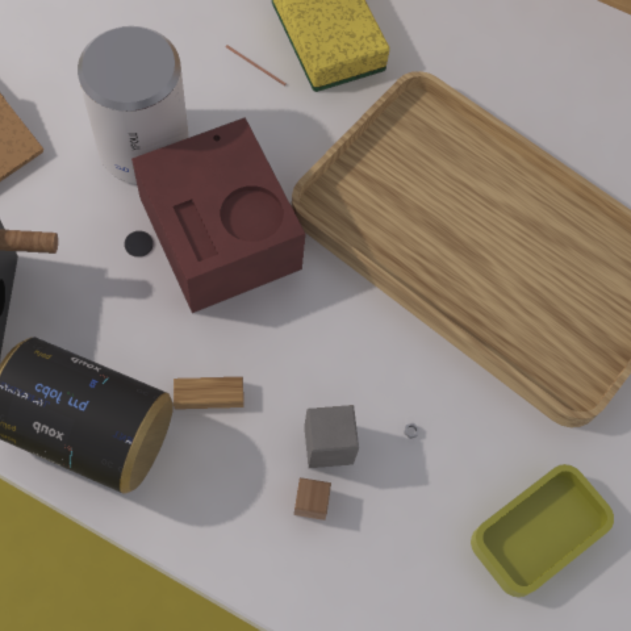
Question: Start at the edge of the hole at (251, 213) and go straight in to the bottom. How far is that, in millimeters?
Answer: 7

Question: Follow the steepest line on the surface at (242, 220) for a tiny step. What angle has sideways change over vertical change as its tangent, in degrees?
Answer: 90

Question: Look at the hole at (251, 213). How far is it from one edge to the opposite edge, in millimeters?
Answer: 46

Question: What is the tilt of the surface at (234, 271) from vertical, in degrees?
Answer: 0

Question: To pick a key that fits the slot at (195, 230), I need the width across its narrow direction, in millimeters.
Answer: 15

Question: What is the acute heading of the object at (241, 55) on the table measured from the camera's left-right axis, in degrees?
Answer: 37

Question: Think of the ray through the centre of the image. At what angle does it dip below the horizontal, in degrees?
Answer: 67

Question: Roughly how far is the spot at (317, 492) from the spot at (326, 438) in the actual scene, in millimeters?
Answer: 40

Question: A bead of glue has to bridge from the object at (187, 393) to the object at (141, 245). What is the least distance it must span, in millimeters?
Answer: 108

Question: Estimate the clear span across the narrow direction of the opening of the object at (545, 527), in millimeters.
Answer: 46

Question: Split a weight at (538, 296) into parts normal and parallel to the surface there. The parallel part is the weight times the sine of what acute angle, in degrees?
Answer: 0

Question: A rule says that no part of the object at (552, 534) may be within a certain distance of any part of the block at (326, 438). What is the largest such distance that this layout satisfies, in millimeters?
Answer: 96

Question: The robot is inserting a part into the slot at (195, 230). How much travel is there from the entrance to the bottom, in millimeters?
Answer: 4

